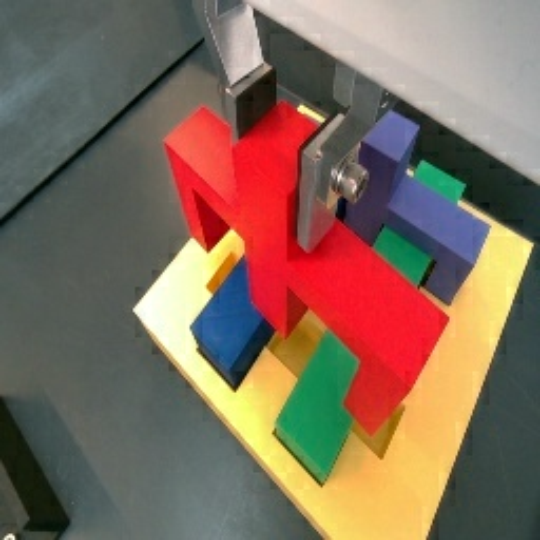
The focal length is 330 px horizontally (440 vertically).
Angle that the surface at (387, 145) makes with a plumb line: 88°
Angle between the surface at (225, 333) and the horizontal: 2°
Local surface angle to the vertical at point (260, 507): 90°
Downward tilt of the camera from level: 59°
